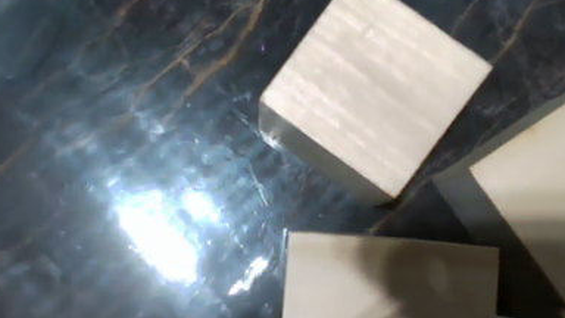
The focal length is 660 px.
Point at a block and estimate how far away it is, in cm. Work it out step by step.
Position in the image: (372, 87)
Edges: (301, 44), (435, 142)
Size in the image = sqrt((435 - 301)**2 + (142 - 44)**2) = 166 px
Actual size ~ 5.9 cm
Depth = focal length * actual size / size in the image = 660 * 5.9 / 166 = 23.5 cm
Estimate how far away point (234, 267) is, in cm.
29.1
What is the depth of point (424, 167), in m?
0.292
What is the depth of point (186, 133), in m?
0.295
